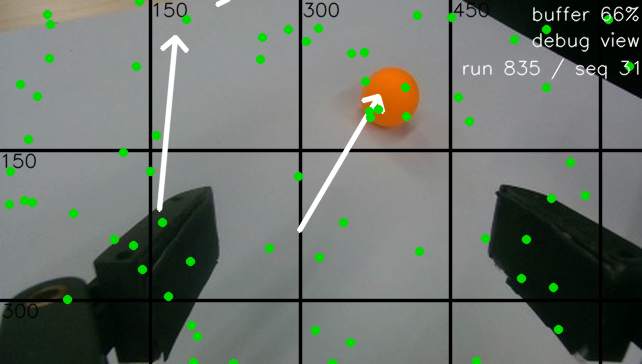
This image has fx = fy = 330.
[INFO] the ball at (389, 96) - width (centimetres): 4
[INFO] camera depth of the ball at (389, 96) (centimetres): 21
